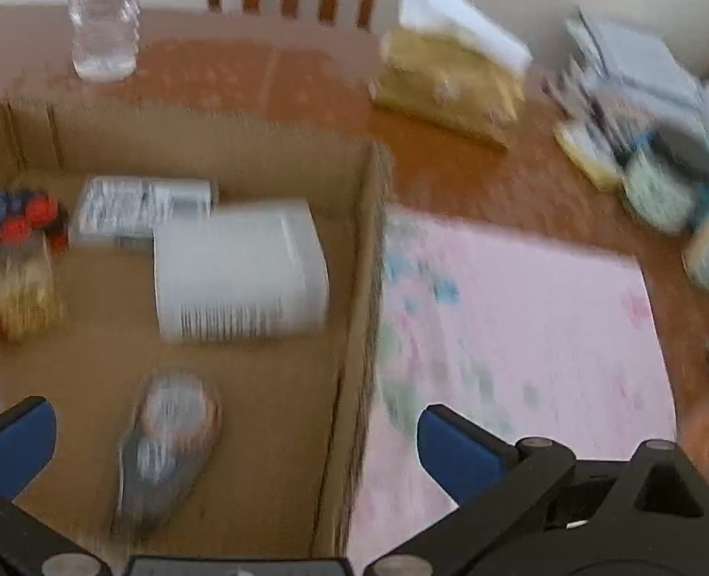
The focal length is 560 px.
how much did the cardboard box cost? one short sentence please i can't tell what the box cost from a photo.
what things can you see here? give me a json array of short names ["cardboard box", "white package with a barcode", "small white packet with printing", "dark grey object with a round end", "small red and dark items", "yellowish bagged item", "clear plastic bottle", "gold tissue pack", "pink floral placemat", "jar with a dark lid", "stack of papers", "wooden table", "gripper"]
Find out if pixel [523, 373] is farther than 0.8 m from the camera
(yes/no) no
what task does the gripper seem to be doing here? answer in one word packing
